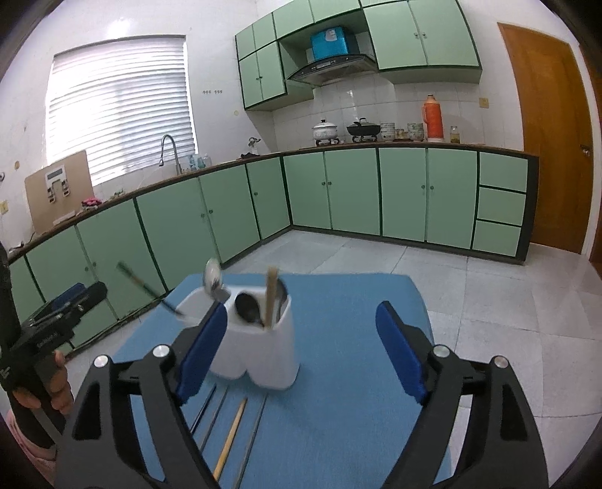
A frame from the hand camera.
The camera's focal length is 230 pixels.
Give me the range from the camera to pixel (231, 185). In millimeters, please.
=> 1692 millimeters
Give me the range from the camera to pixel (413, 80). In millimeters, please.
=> 1399 millimeters
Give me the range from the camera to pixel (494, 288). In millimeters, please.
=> 1004 millimeters
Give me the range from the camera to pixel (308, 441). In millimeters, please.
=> 196 millimeters
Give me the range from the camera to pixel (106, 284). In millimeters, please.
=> 1045 millimeters
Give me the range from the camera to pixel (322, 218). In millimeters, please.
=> 2085 millimeters
